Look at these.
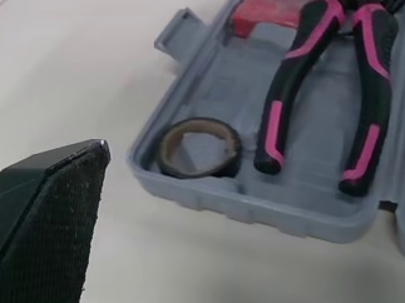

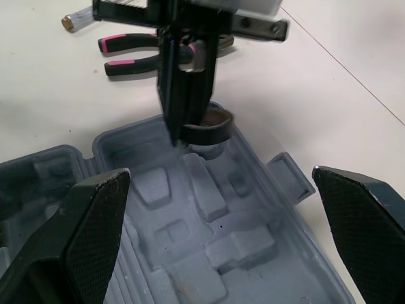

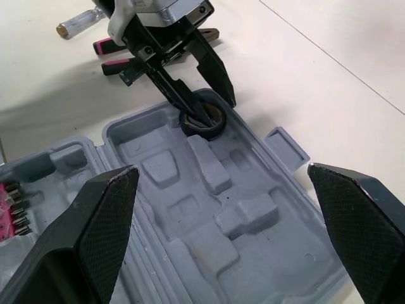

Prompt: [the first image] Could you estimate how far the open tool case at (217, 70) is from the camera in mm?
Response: 290 mm or so.

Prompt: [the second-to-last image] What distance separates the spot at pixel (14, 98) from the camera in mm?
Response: Somewhere near 250 mm.

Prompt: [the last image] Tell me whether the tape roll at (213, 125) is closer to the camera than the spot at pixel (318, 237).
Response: No

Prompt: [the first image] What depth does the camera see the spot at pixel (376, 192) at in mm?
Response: About 214 mm from the camera.

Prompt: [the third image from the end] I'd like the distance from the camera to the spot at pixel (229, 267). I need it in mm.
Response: I'd say 212 mm.

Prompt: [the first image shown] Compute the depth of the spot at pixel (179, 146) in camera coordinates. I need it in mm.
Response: 254 mm.

